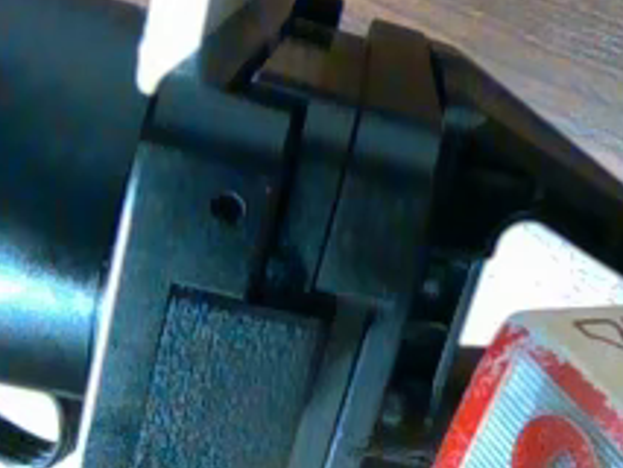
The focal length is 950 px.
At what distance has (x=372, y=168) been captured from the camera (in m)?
0.097

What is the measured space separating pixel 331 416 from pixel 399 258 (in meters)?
0.036

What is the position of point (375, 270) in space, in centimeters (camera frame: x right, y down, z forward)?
(0.7, 0.4, 10.0)

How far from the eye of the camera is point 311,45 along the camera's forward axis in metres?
0.121

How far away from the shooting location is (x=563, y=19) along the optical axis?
0.215m

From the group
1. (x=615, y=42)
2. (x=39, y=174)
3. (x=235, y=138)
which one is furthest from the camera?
(x=615, y=42)

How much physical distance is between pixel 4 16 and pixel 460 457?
3.08 inches

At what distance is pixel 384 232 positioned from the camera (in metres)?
0.099

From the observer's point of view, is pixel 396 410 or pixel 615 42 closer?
pixel 396 410

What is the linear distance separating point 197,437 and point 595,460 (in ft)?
0.134

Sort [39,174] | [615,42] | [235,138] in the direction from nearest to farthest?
1. [235,138]
2. [39,174]
3. [615,42]

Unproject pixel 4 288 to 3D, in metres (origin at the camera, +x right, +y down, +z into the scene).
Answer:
(-0.035, 0.006, 0.123)

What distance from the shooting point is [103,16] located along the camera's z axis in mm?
132

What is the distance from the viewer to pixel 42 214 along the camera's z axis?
4.75 inches

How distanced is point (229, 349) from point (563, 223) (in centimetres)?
5.4

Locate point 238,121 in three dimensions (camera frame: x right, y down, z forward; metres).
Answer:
(-0.006, -0.011, 0.094)

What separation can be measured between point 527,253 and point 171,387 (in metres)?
0.137

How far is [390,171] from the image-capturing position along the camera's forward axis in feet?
0.318

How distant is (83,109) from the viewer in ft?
0.401

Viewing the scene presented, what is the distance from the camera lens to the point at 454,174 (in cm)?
12.2

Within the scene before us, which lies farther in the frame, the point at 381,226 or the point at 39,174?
the point at 39,174
